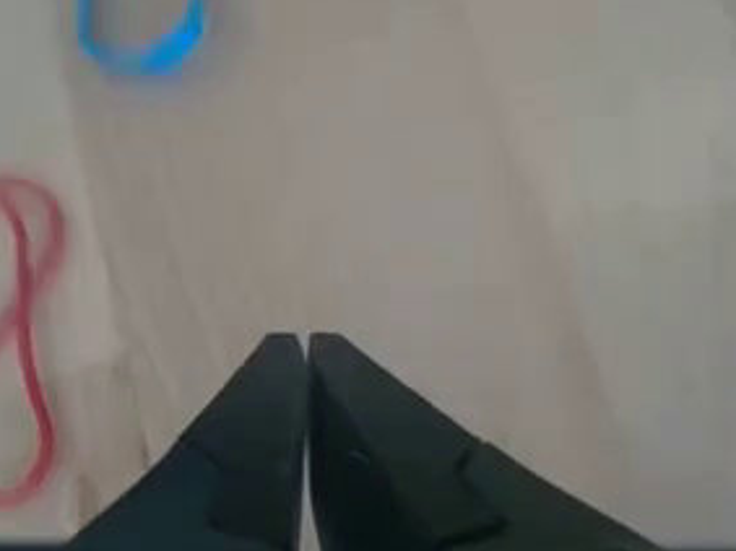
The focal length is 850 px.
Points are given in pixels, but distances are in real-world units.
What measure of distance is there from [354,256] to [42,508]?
0.288ft

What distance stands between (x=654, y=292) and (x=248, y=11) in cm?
10.7

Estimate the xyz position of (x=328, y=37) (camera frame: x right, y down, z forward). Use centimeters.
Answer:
(-0.9, -5.4, 19.3)

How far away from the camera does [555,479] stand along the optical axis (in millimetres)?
170

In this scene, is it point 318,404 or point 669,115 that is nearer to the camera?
point 318,404

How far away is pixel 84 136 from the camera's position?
19.4 centimetres

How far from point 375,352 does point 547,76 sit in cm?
6.8

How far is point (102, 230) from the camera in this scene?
0.620ft

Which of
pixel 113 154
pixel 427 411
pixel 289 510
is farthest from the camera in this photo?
pixel 113 154

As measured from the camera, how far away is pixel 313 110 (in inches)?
7.45

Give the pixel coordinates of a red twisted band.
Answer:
(22, 305)

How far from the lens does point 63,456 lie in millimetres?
180

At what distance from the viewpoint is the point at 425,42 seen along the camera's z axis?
19.0 centimetres

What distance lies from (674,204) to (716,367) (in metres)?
0.032

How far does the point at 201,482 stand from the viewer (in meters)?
0.065

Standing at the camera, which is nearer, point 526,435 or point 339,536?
point 339,536

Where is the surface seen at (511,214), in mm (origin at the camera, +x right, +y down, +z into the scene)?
(28, -13, 181)

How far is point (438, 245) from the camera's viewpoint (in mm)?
181
